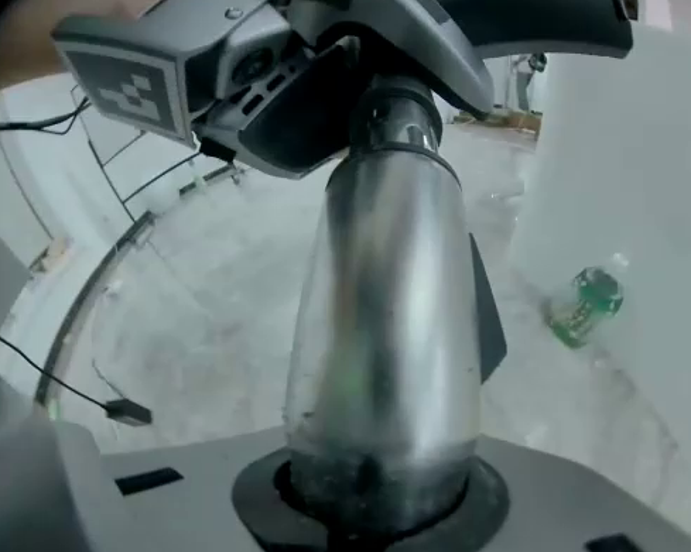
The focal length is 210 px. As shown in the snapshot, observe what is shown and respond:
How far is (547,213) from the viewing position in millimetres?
329

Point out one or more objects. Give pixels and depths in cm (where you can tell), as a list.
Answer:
- metal bottle [385, 324]: 6.6 cm
- green bottle [587, 302]

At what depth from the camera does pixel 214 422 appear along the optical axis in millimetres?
357

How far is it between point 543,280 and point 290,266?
70.0cm

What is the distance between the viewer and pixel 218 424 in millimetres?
353

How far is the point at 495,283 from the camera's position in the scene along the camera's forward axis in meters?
0.440

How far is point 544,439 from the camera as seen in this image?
18.4cm

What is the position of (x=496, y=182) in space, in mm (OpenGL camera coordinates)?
(729, 494, -880)

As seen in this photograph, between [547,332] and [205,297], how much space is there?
97.2 centimetres

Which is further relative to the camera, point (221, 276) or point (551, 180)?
point (221, 276)

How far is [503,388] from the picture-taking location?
26.9cm

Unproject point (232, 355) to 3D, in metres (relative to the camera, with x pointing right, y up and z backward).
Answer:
(-0.279, -0.183, -0.476)

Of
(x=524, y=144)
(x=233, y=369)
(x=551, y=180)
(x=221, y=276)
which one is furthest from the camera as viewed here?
(x=524, y=144)

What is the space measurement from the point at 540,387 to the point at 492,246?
420 millimetres

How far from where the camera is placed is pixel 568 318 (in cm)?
26.2

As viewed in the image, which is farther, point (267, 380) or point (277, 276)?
point (277, 276)

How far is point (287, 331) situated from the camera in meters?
0.488

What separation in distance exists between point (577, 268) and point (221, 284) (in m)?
0.993
